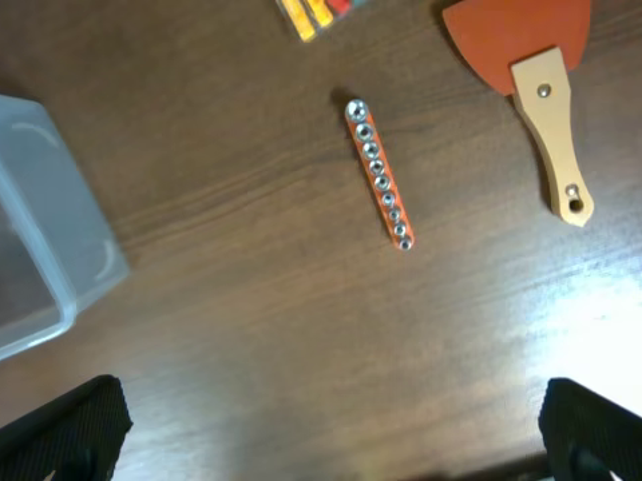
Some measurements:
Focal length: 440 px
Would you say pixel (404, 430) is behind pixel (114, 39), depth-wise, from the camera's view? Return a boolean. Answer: True
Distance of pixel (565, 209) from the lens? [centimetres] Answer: 32.0 cm.
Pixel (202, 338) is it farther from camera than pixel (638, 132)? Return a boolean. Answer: True
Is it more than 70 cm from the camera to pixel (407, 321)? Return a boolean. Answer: False
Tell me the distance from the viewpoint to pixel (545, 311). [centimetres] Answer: 35.6 cm.
